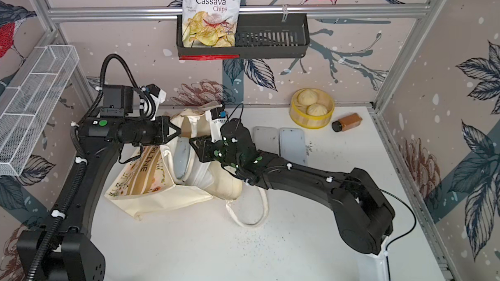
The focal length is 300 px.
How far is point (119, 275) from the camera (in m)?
0.839
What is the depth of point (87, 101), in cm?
121.8
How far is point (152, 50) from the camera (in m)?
1.080
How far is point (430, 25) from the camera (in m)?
0.970
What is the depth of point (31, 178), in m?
0.888
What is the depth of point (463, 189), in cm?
83.5
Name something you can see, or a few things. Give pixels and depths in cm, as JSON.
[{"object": "small brown bottle", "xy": [353, 121], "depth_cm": 114.0}, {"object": "white wire mesh tray", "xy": [5, 151], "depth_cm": 70.7}]
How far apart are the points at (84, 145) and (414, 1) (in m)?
1.039
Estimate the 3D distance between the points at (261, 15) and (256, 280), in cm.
76.3
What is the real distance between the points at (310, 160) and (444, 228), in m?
0.444
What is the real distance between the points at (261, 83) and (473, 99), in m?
0.663
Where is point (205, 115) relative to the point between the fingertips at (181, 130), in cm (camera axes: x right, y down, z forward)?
6.1, -4.2, 1.9
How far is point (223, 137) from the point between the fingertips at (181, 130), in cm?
14.5
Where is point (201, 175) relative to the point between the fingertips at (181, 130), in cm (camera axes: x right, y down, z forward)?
4.5, 13.6, 11.6
